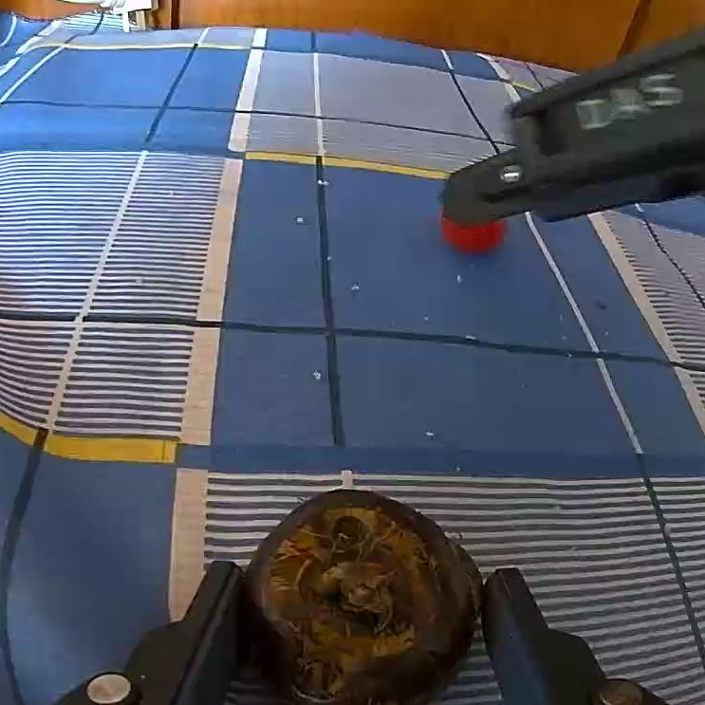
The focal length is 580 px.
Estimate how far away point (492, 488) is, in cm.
15.4
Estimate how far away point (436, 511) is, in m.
0.147
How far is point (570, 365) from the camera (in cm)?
19.1
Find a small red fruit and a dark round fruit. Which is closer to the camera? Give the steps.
Small red fruit: at (480, 242), depth ≈ 21.3 cm
Dark round fruit: at (359, 593), depth ≈ 10.4 cm
Compare the depths: 10.4 < 21.3
Answer: dark round fruit
